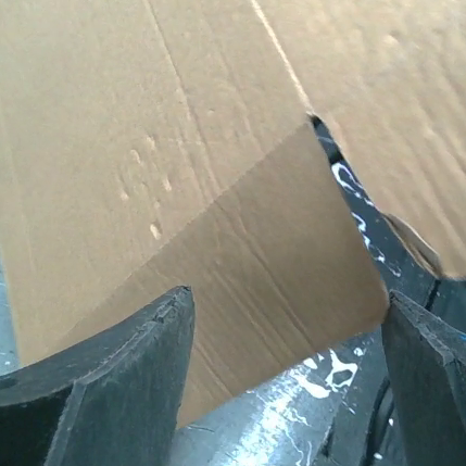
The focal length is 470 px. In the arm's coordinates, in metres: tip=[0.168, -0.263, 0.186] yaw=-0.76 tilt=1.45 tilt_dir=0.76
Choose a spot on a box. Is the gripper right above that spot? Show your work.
Box: at (153, 82)
Going straight down, the gripper lands at: (281, 301)
Gap right in the picture ≈ -0.054 m
Gap up in the picture ≈ 0.092 m
Picture right, in the arm's axes = (cos(yaw), sin(yaw)) = (cos(-0.76), sin(-0.76)) = (0.725, -0.689)
Picture up, in the arm's axes = (-sin(yaw), cos(yaw)) = (0.689, 0.725)
Move = gap right × picture right + gap up × picture up = -0.054 × (0.725, -0.689) + 0.092 × (0.689, 0.725) = (0.024, 0.104) m
New position = tip + move = (0.168, -0.263) + (0.024, 0.104) = (0.192, -0.159) m
Length of the move = √(0.024² + 0.104²) = 0.107 m
Lined up (within 0.02 m)? 0.107 ≥ 0.02, so no
